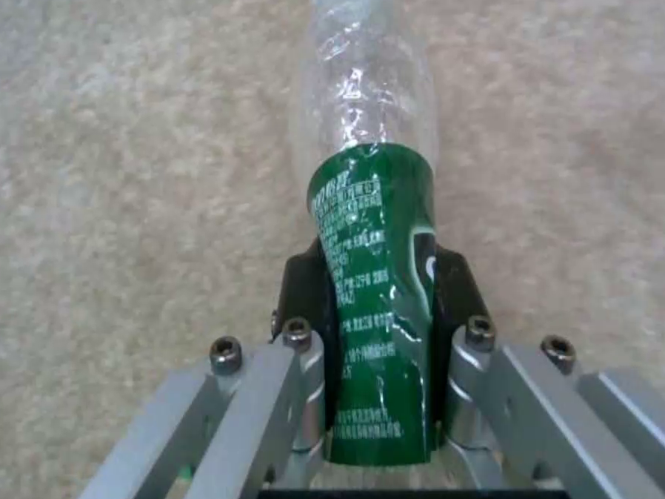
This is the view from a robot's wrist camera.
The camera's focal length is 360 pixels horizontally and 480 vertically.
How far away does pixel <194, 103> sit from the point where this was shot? 18.1cm
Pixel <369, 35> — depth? 11.7cm
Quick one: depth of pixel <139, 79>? 18.6cm
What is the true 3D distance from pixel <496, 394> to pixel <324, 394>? 4.2cm
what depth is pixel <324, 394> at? 9.4cm
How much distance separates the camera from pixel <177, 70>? 18.6cm
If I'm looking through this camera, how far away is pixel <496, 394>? 8.0cm
